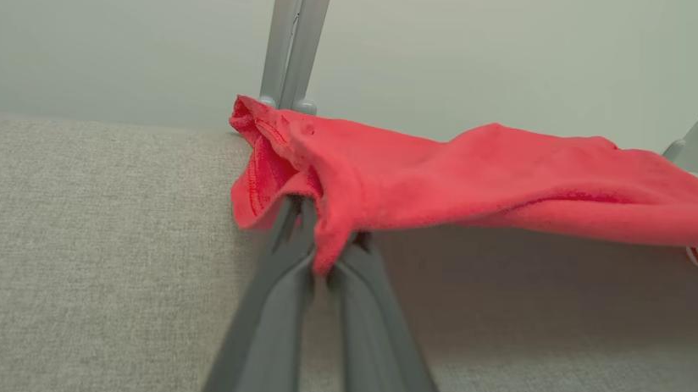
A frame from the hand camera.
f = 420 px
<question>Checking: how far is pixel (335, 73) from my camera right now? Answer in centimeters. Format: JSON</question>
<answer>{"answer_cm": 64.0}</answer>
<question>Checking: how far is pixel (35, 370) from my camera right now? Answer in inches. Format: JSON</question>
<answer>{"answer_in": 5.9}</answer>
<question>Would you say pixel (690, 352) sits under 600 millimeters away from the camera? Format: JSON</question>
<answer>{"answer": true}</answer>
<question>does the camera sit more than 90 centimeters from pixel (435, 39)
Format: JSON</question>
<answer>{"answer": false}</answer>
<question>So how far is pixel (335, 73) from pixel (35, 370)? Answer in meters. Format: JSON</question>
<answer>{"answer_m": 0.565}</answer>
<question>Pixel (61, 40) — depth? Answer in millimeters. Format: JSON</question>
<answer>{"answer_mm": 481}</answer>
